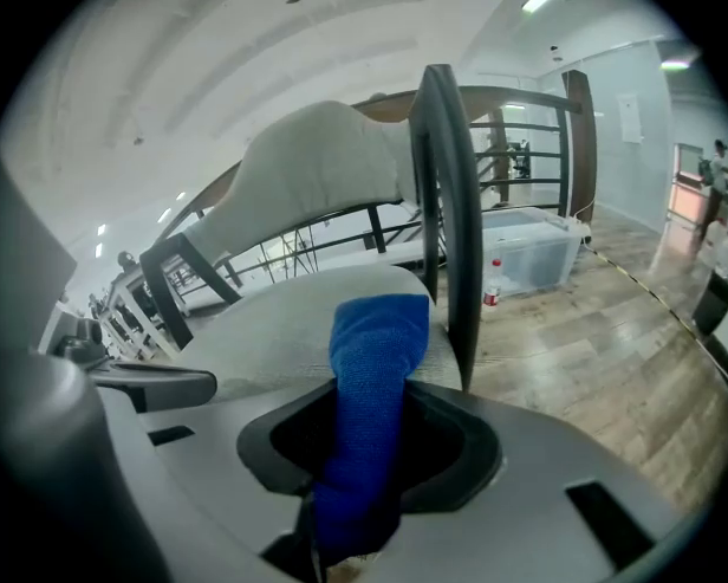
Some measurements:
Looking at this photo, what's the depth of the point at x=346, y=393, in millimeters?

81 mm

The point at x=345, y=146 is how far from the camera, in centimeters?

29.0 cm

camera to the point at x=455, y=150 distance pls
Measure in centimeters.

7.8 cm

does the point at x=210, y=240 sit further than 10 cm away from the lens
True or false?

true

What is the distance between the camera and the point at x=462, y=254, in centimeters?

10.1 cm

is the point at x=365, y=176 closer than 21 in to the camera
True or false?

true

